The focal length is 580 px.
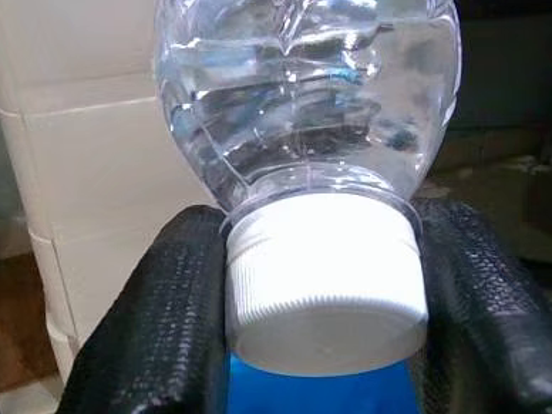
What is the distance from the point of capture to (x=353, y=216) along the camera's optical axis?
0.078 meters

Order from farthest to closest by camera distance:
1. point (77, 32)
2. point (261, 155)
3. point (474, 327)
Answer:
point (77, 32), point (261, 155), point (474, 327)

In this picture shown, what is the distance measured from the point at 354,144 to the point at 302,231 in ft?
0.068

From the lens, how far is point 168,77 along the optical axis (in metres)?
0.108

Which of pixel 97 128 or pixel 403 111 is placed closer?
pixel 403 111

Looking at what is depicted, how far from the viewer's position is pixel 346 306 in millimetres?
71

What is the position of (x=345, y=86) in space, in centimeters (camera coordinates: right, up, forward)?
(1.1, 2.0, 9.3)

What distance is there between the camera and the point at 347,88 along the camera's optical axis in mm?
92

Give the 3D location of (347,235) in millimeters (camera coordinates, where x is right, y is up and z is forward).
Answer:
(9, -4, 75)

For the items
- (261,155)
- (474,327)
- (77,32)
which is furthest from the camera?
(77,32)

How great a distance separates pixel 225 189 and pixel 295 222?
1.9 cm

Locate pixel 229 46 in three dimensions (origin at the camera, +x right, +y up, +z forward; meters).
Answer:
(-0.008, 0.028, 0.099)

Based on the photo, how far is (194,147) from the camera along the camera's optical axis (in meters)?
0.102

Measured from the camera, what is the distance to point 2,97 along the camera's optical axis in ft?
1.984

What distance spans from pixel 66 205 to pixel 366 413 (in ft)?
1.385

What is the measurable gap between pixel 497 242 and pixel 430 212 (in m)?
0.010

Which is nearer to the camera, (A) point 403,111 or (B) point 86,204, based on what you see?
(A) point 403,111

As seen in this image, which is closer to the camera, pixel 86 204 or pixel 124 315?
pixel 124 315

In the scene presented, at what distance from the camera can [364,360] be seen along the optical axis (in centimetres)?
7.9

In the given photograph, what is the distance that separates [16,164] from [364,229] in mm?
655

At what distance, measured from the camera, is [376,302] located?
0.071 m

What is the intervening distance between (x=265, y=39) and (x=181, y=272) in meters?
0.044

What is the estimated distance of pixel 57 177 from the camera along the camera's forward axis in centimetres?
65.9
